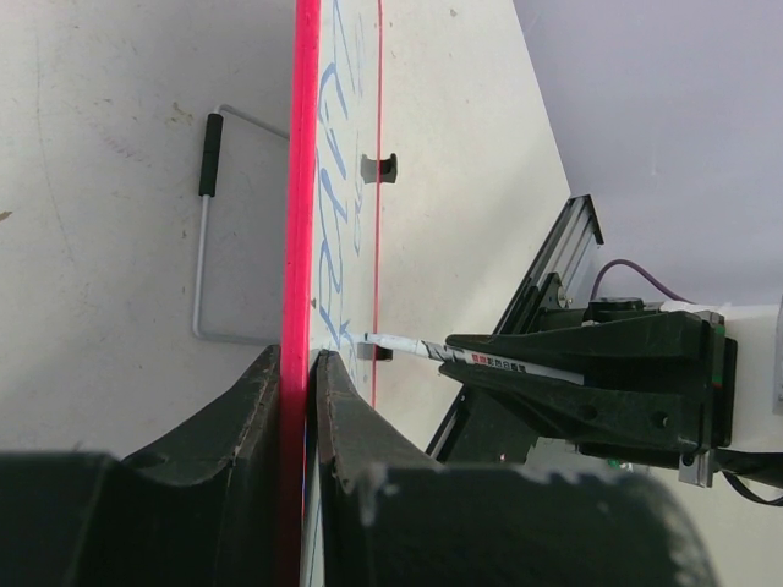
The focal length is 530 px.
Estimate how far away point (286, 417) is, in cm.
11.2
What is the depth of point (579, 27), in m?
0.72
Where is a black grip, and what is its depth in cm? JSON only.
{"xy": [215, 121], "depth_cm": 34.2}
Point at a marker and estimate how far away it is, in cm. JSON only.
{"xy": [434, 351], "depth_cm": 30.5}
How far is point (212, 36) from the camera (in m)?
0.35
